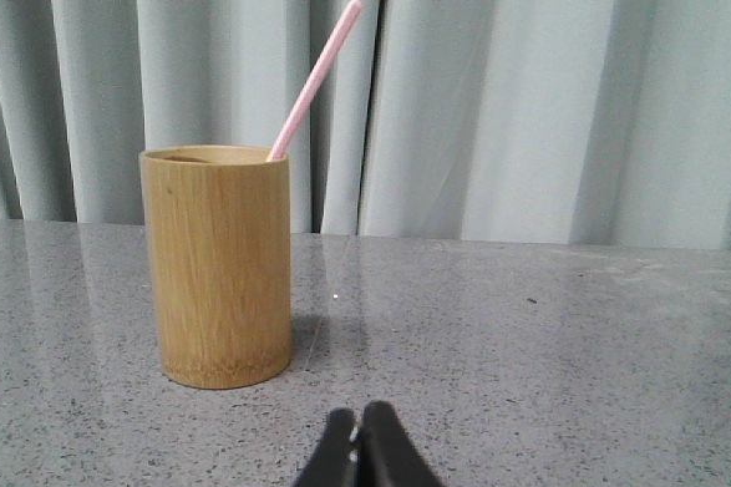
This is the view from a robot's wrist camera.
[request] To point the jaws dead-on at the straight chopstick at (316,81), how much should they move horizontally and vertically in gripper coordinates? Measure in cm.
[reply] Left 3 cm and up 6 cm.
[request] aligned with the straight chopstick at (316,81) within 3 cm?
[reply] No.
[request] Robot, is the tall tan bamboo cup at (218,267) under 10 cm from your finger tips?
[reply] No.
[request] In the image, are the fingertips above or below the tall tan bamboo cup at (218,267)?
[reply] Below.
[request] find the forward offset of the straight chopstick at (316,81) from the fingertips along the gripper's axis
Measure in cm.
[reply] 27 cm.
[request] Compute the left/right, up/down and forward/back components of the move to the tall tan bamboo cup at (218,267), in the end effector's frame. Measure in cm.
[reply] Left 8 cm, down 3 cm and forward 21 cm.
